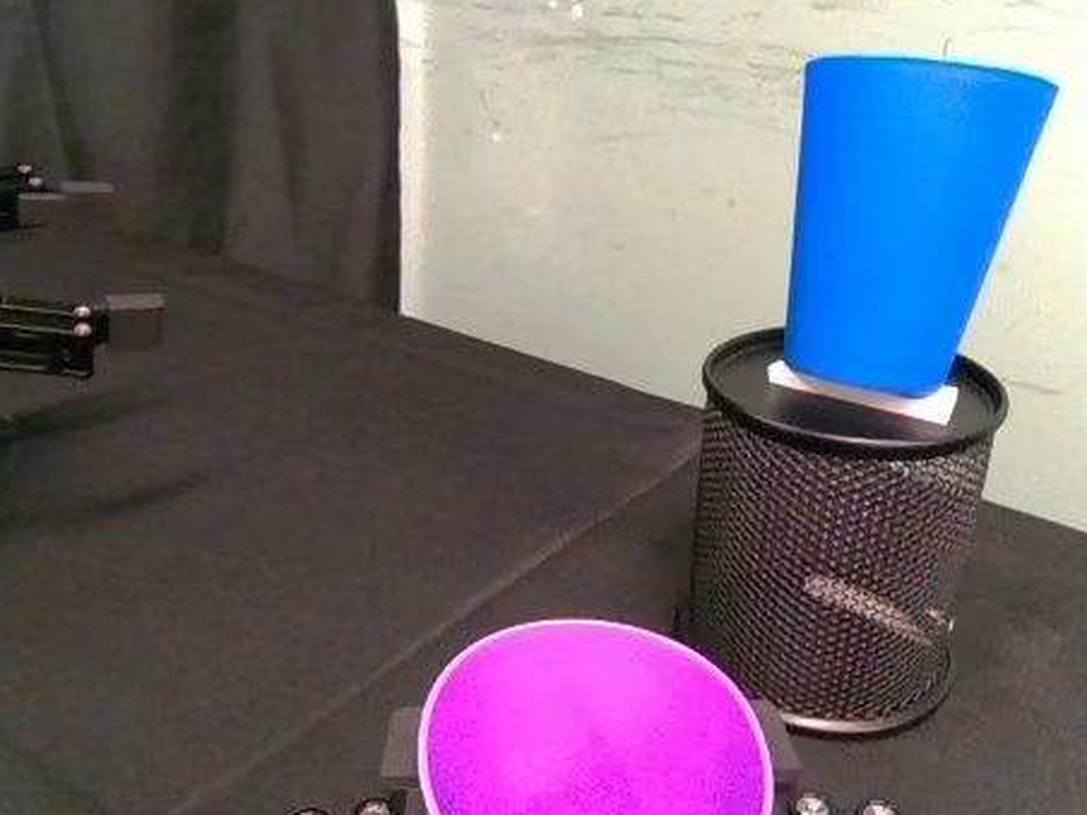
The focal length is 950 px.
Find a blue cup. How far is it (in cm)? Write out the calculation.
Pixel: (917, 145)
Endpoints: (903, 392), (933, 62)
Size in pixels = √((933 − 903)² + (392 − 62)²) = 331 px
True size ≈ 8.2 cm
Depth = focal length × true size ÷ size in pixels = 950 × 8.2 ÷ 331 = 23.5 cm
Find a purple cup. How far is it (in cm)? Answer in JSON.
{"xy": [592, 758], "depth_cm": 17.2}
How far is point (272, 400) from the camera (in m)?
0.493
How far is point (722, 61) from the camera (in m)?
0.727
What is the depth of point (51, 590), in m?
0.332
